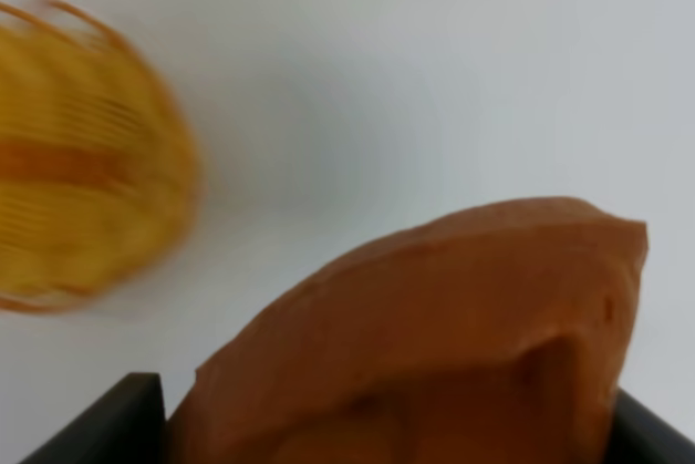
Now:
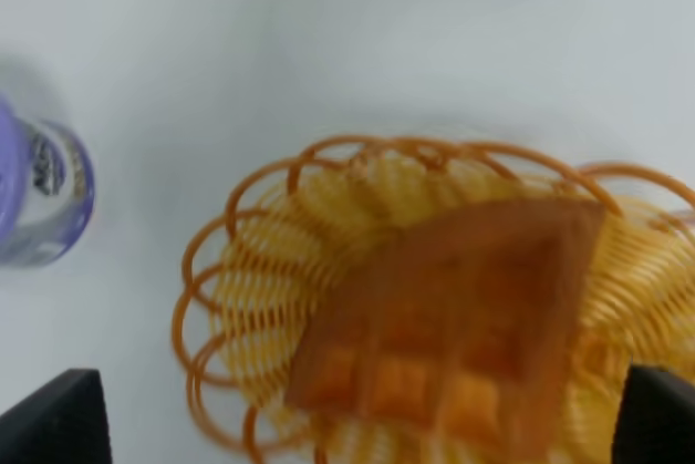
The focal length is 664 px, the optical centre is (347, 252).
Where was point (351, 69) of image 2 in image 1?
out of view
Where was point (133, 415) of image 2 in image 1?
out of view
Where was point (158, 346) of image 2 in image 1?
out of view
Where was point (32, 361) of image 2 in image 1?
out of view
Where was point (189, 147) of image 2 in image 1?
out of view
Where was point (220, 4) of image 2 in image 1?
out of view
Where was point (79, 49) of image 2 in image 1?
out of view
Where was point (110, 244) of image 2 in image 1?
out of view
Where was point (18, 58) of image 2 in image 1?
out of view
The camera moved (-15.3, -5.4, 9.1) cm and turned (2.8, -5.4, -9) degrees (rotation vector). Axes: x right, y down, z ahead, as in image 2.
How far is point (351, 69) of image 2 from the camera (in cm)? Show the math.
Same point in image 1: out of view, so can't triangulate
Estimated depth ≈ 27.0 cm
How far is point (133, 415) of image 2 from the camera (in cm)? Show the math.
Same point in image 1: out of view, so can't triangulate
Estimated depth ≈ 29.0 cm
